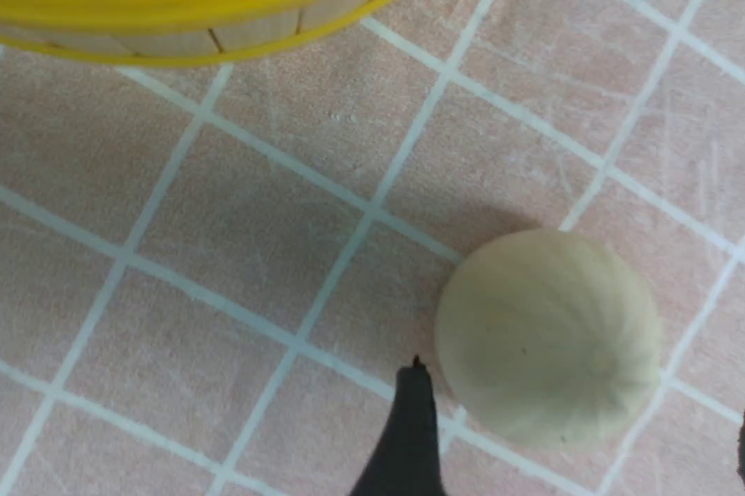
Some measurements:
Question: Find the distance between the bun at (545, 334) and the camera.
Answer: It's about 140mm away.

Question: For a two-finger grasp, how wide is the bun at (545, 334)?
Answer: The bun at (545, 334): about 53mm.

